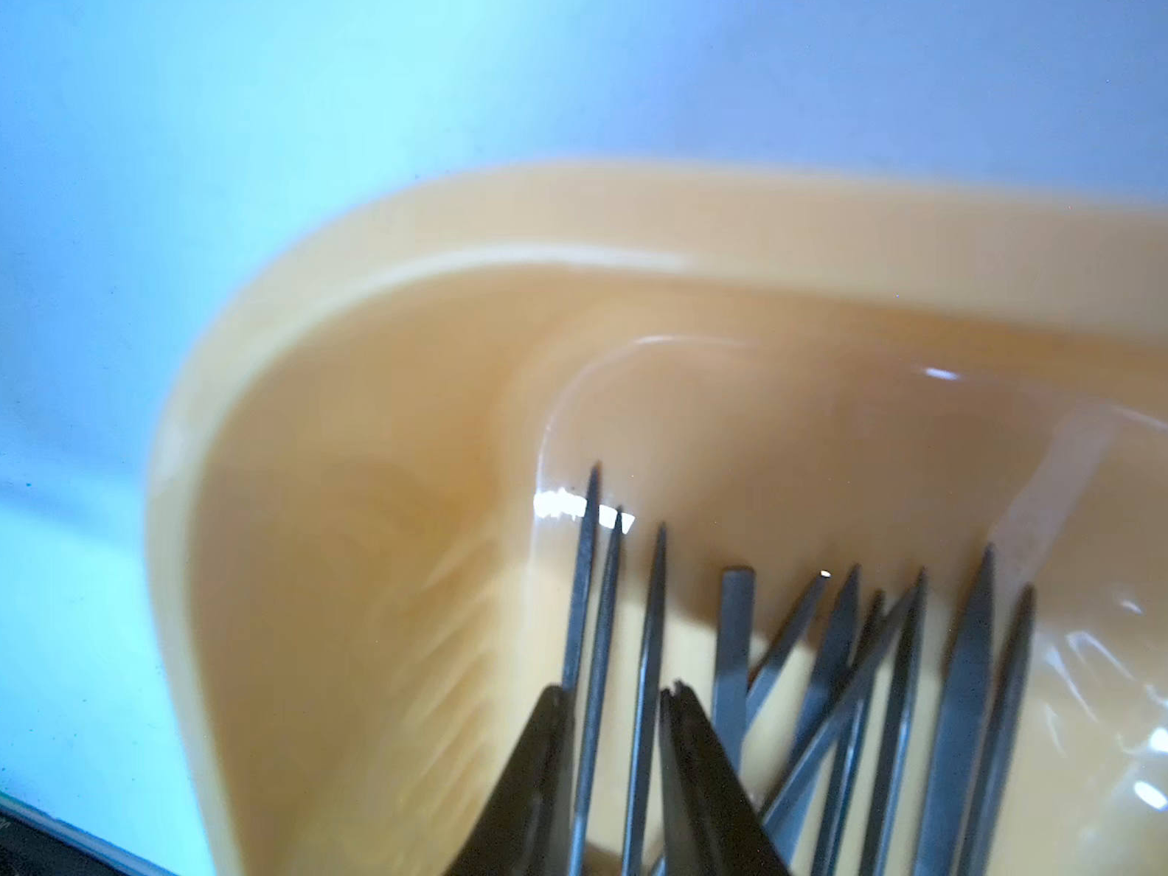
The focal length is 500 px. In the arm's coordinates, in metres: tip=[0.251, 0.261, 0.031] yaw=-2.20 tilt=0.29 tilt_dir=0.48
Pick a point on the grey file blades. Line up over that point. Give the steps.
Grey file blades: pixel (731, 643)
Going straight down, the gripper lands at: (631, 636)
Error right in the image ≈ 0.022 m
Error up in the image ≈ 0.004 m
Image right, in the arm's axes = (cos(yaw), sin(yaw)) = (cos(-2.20), sin(-2.20)) = (-0.589, -0.808)
Image up, in the arm's axes = (-sin(yaw), cos(yaw)) = (0.808, -0.589)
Move = error right * image right + error up * image up = 0.022 * (-0.589, -0.808) + 0.004 * (0.808, -0.589) = (-0.010, -0.020) m
Goal = tip + move = (0.251, 0.261) + (-0.010, -0.020) = (0.241, 0.241) m
Distance to move = sqrt((-0.010)^2 + (-0.020)^2) = 0.022 m
Already lined up (within 0.02 m)? 0.022 >= 0.02, so no
